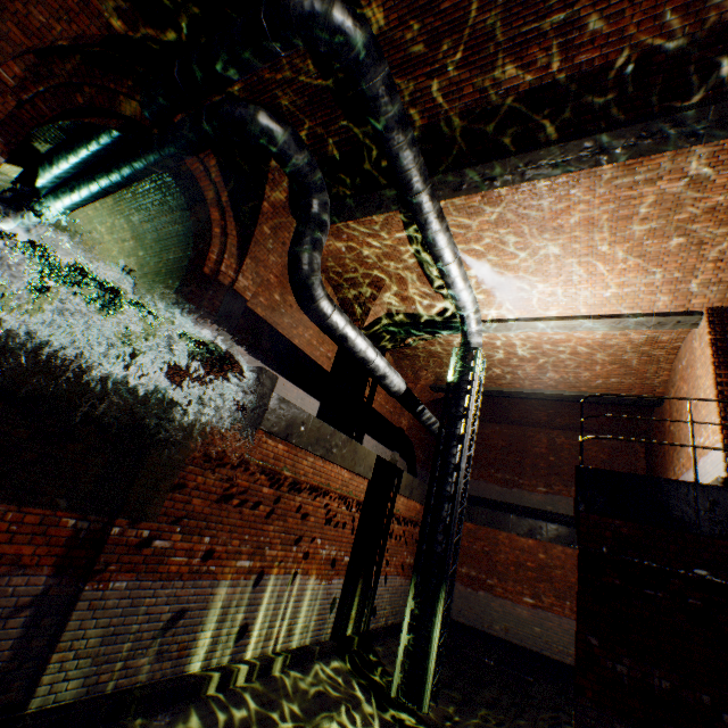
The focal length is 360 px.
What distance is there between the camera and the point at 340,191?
7746 mm

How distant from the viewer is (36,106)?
5438mm

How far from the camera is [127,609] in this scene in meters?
4.55

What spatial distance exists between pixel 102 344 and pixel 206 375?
1330 mm

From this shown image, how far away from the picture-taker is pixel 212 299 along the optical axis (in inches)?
311

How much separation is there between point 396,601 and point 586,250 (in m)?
11.0

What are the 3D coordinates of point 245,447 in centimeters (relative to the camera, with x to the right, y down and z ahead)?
(-198, 139, 606)

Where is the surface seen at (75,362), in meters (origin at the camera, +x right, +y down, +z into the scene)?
(-3.32, -0.02, 4.19)

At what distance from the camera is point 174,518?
5039 mm

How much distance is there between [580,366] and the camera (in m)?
12.2

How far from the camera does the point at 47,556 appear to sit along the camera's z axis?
13.1 ft

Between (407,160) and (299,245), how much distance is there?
2.39 meters

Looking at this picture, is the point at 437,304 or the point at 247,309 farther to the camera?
the point at 437,304

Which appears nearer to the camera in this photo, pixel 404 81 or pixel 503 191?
pixel 404 81

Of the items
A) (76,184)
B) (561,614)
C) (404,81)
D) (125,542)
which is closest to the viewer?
(125,542)

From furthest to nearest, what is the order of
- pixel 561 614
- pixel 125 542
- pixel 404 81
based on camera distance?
pixel 561 614, pixel 404 81, pixel 125 542

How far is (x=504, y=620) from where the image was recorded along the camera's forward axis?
13359mm

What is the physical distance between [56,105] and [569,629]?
18.9 m

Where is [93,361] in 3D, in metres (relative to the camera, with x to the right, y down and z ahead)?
(-3.22, -0.03, 4.34)

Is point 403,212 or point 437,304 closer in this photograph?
point 403,212

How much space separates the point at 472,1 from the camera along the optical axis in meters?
4.76

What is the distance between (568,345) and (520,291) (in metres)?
3.21

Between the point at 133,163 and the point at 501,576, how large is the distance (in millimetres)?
17160
